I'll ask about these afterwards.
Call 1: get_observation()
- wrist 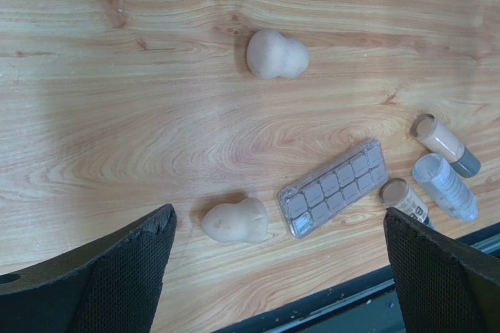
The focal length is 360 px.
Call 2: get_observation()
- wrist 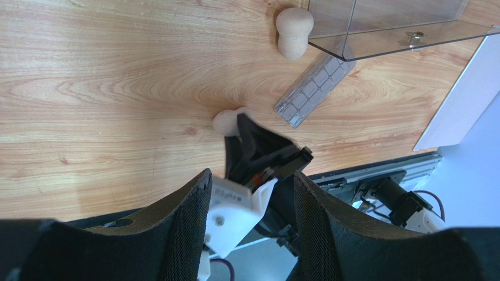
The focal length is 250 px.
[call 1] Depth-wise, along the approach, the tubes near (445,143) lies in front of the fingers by 208 mm.
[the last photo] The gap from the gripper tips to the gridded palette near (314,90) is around 237 mm.
